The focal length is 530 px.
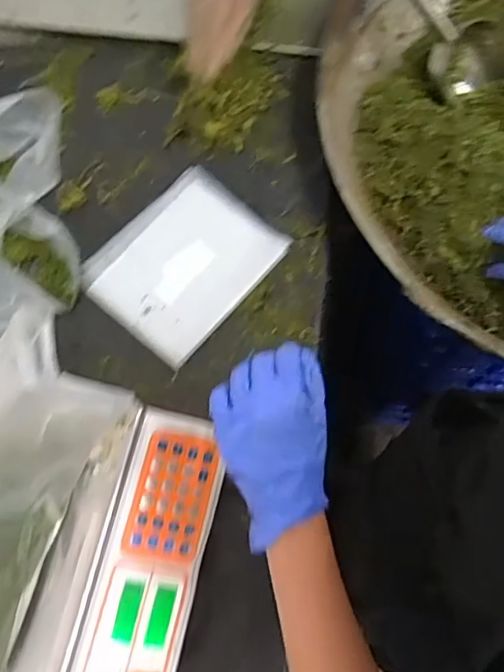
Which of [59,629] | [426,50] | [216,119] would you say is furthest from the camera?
[426,50]

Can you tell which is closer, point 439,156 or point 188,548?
point 188,548

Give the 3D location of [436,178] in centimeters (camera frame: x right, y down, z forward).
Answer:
(23.8, -20.3, 68.0)

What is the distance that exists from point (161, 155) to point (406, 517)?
1.789ft

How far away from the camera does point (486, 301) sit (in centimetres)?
65.6

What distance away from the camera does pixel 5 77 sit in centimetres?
77.4

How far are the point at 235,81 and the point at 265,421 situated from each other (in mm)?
573

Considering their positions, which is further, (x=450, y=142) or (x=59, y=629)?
(x=450, y=142)

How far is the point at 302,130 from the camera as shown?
73.9 cm

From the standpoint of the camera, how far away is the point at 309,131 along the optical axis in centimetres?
73.9

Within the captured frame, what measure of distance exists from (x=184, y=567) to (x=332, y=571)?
0.662 ft

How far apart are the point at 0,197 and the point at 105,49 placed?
0.324 m

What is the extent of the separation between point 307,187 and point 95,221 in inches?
11.24

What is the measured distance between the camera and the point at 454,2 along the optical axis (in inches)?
33.13

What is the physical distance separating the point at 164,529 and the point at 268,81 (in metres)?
0.614

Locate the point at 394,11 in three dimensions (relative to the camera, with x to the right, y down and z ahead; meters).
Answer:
(0.222, -0.505, 0.823)

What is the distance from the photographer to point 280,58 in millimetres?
764

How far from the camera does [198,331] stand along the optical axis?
2.085 feet

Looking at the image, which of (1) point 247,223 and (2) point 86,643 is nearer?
(2) point 86,643

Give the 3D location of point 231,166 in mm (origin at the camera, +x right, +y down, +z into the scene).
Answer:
(-27, -227, 709)

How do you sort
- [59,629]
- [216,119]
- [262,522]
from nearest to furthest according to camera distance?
[262,522] → [59,629] → [216,119]

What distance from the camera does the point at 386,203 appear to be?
2.355ft

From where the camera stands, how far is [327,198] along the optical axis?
70.2cm
